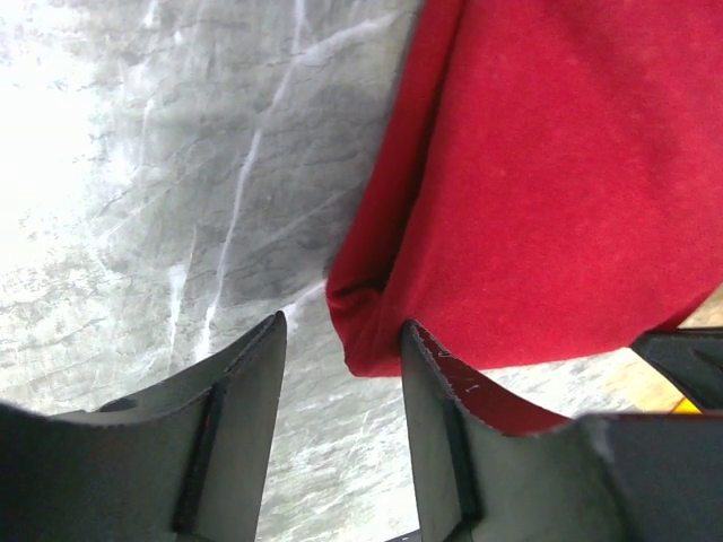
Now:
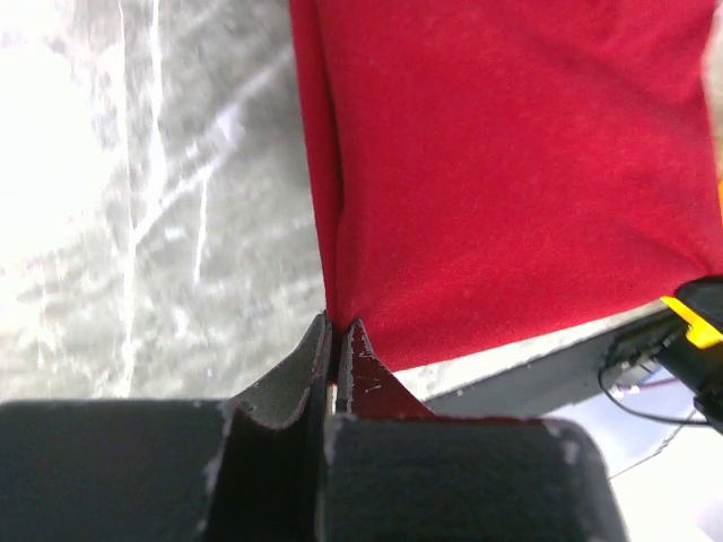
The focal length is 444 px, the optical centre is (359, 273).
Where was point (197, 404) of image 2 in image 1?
on the gripper
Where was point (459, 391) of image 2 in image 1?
hidden
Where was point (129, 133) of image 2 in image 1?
[177, 334]
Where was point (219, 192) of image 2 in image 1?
hidden
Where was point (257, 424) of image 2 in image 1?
on the gripper
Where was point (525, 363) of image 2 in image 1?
hidden
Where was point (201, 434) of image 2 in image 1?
on the gripper
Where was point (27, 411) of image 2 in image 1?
on the gripper
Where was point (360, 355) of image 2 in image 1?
on the gripper
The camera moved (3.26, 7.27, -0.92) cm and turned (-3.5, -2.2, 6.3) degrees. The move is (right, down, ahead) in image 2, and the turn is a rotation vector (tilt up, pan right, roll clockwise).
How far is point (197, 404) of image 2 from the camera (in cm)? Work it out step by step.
Same point in image 1: it moves with the camera, so can't triangulate
Depth ≈ 3.4 cm
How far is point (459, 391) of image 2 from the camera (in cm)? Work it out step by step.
Same point in image 1: hidden, so can't triangulate
Depth ≈ 40.3 cm
